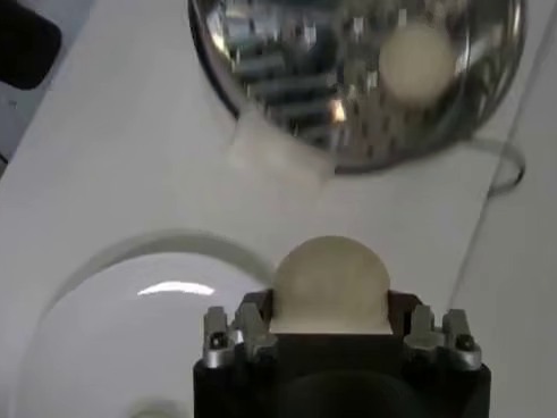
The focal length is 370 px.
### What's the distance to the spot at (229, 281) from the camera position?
0.450m

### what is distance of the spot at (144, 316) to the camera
0.441m

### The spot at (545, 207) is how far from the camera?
0.529m

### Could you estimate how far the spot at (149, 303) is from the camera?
0.440m

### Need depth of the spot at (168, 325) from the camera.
0.446m

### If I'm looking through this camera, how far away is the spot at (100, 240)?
0.443m

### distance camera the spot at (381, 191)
0.496m

